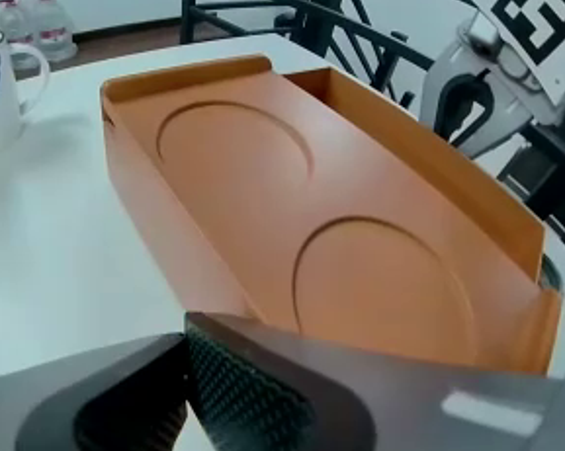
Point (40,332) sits 12.3 centimeters from the camera.
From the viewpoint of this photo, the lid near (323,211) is 14.5 centimeters away.
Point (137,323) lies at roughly 14.9 centimeters from the camera.
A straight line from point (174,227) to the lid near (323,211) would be 7.1 centimeters long.
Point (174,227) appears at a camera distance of 13.6 centimeters.
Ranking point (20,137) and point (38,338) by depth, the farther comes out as point (20,137).
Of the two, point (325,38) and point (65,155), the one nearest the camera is point (65,155).
